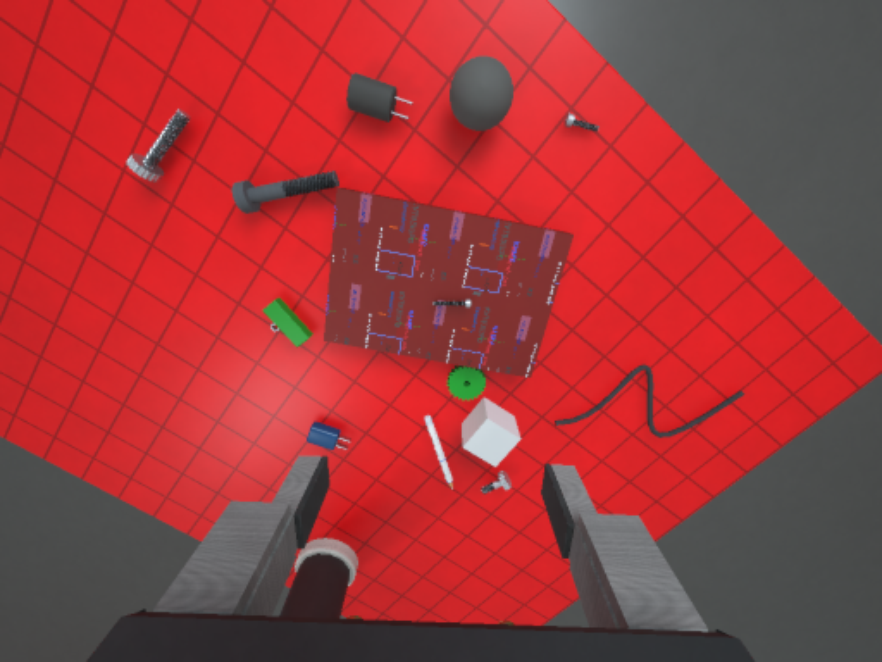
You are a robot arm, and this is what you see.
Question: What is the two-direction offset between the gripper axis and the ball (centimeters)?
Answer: Right by 3.3 cm, then up by 19.3 cm

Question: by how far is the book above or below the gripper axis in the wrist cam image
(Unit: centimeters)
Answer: Up by 4.7 cm

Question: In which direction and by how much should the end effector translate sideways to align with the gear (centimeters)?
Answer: Right by 2.5 cm

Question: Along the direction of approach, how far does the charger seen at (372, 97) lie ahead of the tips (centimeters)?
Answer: 25.9 cm

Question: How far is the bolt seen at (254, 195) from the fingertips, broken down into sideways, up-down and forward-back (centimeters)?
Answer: Left by 18.7 cm, then up by 11.4 cm, then forward by 26.7 cm

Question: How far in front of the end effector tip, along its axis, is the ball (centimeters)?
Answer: 23.0 cm

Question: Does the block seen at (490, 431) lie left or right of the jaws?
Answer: Right

